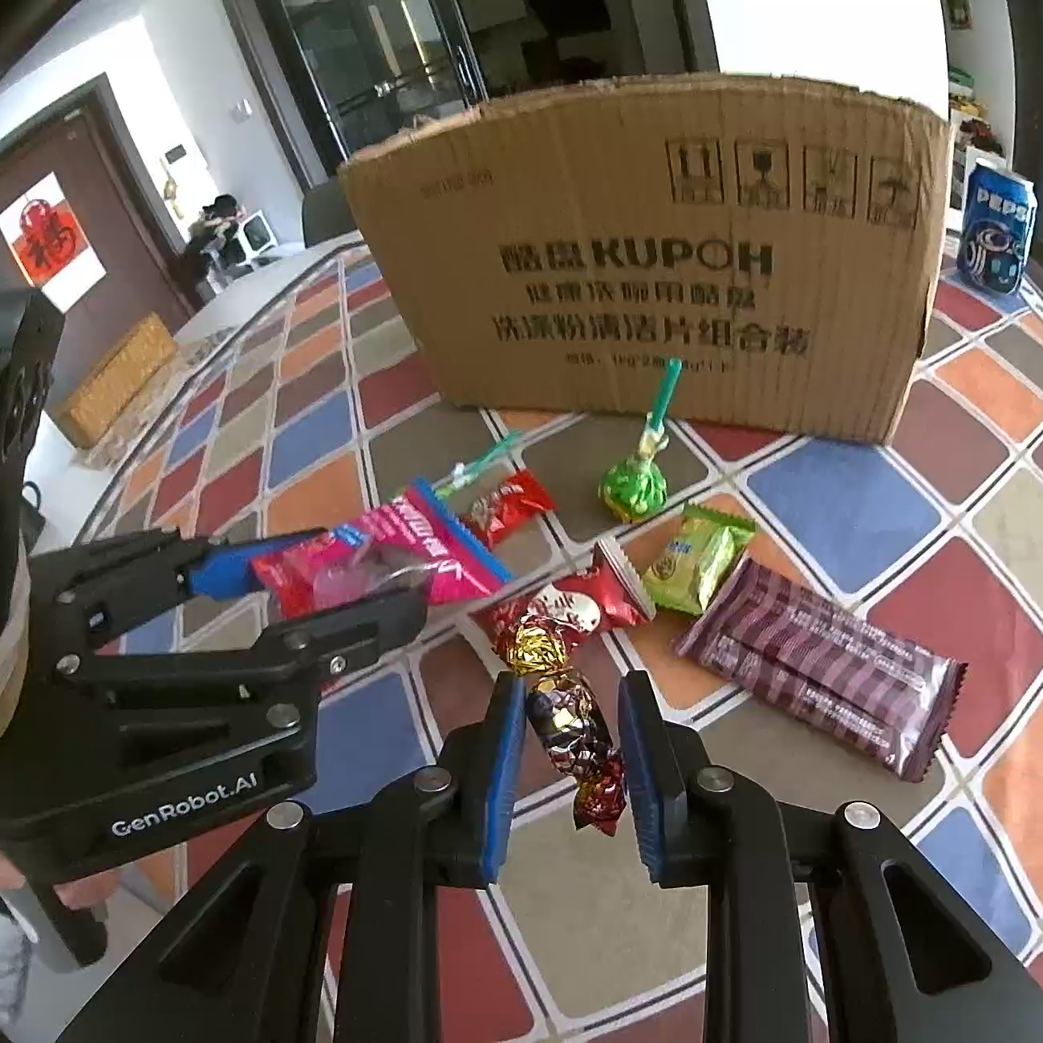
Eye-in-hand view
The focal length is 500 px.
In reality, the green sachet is 1 inch wide.
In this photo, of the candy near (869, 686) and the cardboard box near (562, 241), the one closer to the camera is the candy.
